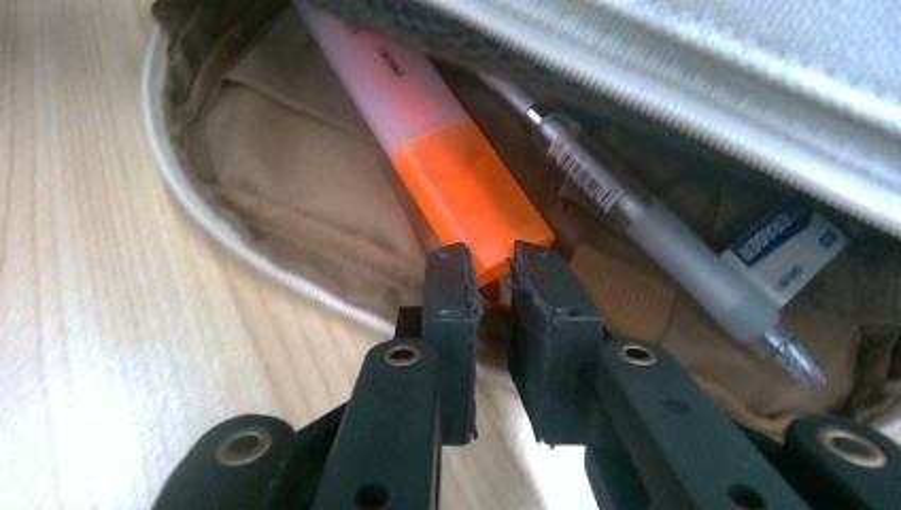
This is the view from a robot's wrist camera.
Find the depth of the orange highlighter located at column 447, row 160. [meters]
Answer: From the viewpoint of this photo, the orange highlighter located at column 447, row 160 is 0.106m away.
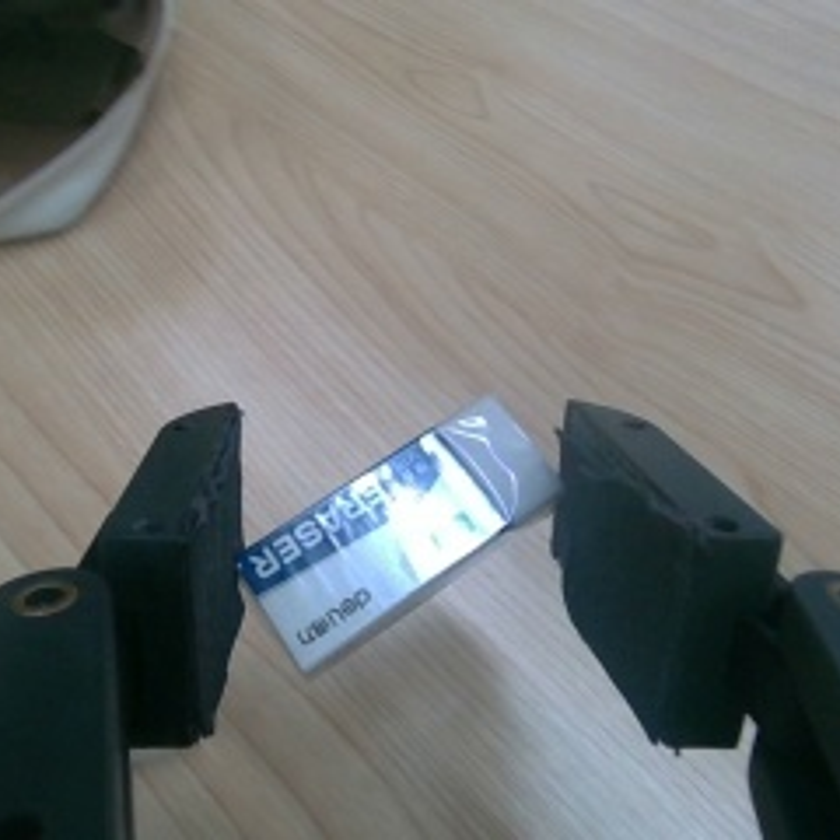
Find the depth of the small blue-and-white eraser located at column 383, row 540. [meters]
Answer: From the viewpoint of this photo, the small blue-and-white eraser located at column 383, row 540 is 0.087m away.
